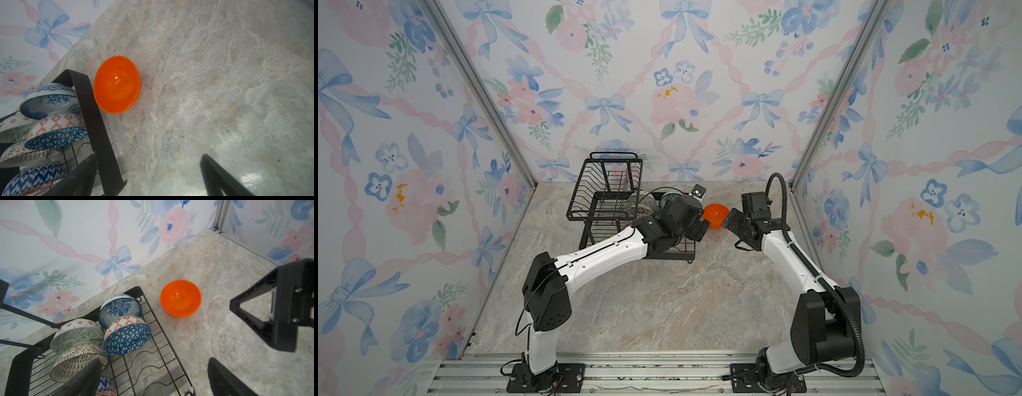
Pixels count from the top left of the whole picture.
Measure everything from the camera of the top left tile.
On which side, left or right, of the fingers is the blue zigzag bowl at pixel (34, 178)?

Looks like left.

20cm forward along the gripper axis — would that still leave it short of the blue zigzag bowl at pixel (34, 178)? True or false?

False

